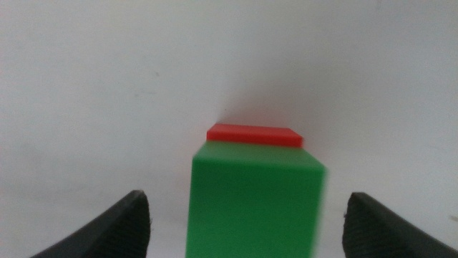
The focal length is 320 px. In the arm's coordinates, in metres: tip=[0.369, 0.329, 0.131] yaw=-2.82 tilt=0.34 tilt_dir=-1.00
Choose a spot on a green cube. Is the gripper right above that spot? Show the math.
Green cube: pixel (254, 204)
Going straight down, the gripper lands at: (249, 196)
Offset right in the image ≈ 0.002 m
Offset up in the image ≈ -0.004 m
Image right, in the arm's axes = (cos(yaw), sin(yaw)) = (cos(-2.82), sin(-2.82)) = (-0.949, -0.316)
Image up, in the arm's axes = (-sin(yaw), cos(yaw)) = (0.316, -0.949)
Move = offset right × image right + offset up × image up = 0.002 × (-0.949, -0.316) + (-0.004) × (0.316, -0.949) = (-0.003, 0.003) m
Target = tip + move = (0.369, 0.329) + (-0.003, 0.003) = (0.366, 0.332) m
Distance to move = √((-0.003)² + 0.003²) = 0.004 m
Lined up (within 0.02 m)? 0.004 < 0.02, so yes
